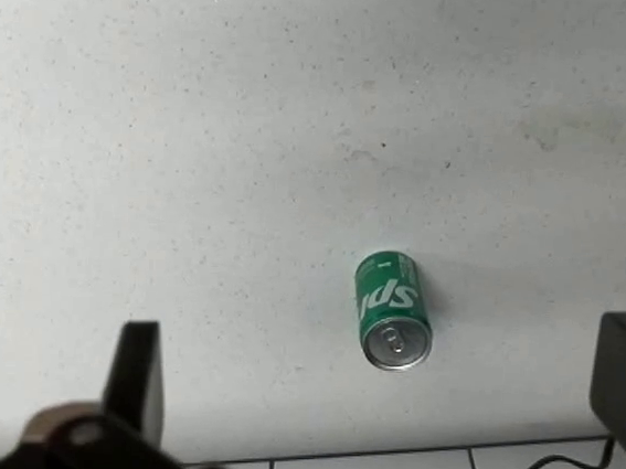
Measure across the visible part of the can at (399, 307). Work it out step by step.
Actual size ≈ 5.4 cm
Opposite edges: (359, 318), (423, 302)
Size in the image = √((423 - 359)² + (318 - 302)²) = 66 px
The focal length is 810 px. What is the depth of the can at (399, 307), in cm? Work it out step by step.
Depth = focal length · actual size / size in the image = 810 · 5.4 / 66 = 66.3 cm
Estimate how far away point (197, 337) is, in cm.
78.2
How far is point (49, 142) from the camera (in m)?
0.69
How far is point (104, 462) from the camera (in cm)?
10.6
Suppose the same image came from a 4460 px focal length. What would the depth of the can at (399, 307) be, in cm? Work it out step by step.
Depth = focal length · actual size / size in the image = 4460 · 5.4 / 66 = 364.9 cm
